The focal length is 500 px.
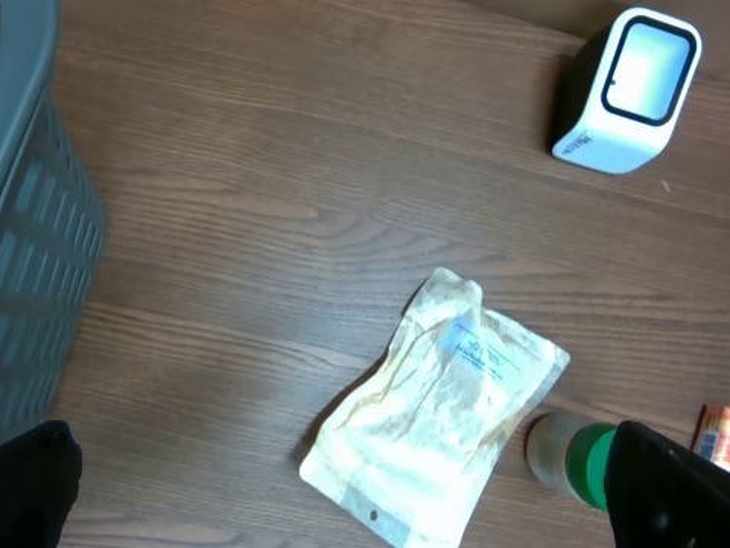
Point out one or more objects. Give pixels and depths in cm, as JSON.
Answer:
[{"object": "scanner", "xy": [630, 89], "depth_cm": 46.2}]

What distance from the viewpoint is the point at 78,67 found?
42.2 centimetres

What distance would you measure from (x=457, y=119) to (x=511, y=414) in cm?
28.4

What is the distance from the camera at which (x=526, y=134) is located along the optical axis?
516mm

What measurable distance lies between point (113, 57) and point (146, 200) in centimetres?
13.9

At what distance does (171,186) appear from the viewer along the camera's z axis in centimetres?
42.6

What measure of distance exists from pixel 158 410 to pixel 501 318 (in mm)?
311

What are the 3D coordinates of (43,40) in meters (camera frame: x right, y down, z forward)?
(-0.113, -0.082, 0.163)

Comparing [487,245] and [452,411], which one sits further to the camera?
[487,245]

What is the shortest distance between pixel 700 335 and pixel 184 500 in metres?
0.52

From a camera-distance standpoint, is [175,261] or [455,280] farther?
[455,280]

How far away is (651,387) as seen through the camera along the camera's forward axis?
0.51 m

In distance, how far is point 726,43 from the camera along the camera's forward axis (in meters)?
0.53

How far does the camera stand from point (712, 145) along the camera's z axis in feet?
1.86

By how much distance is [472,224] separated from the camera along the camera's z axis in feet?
1.60

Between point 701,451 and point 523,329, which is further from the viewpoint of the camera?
point 701,451

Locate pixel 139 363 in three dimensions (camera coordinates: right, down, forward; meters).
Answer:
(-0.190, 0.075, 0.400)

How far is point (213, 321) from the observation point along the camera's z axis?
0.42m
